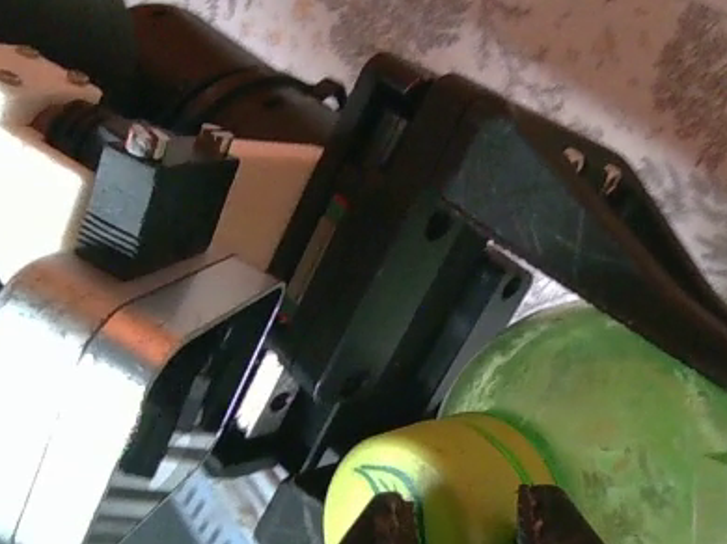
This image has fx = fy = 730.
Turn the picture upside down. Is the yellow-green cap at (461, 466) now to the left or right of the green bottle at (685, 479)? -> right
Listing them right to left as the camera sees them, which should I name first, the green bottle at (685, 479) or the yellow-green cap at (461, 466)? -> the green bottle
